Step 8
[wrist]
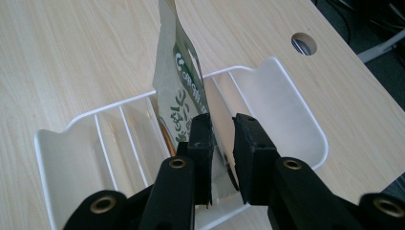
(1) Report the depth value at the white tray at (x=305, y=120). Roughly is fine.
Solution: 21 cm.
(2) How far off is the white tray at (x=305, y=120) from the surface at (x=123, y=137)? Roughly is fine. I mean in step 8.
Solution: 21 cm.
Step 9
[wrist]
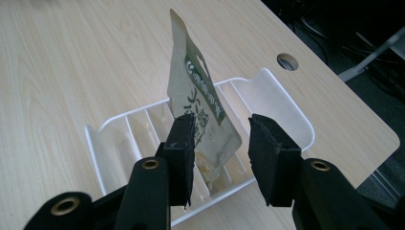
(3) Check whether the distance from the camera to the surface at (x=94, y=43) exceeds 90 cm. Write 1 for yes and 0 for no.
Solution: 0
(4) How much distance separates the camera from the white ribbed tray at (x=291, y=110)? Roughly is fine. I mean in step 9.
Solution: 27 cm.
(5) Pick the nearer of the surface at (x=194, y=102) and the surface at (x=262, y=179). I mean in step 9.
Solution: The surface at (x=262, y=179).
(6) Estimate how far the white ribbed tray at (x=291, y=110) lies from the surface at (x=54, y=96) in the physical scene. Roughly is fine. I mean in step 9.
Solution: 34 cm.
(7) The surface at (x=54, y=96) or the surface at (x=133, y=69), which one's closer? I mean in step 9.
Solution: The surface at (x=54, y=96).
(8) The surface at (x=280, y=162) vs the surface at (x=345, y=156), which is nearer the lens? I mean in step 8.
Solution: The surface at (x=280, y=162).
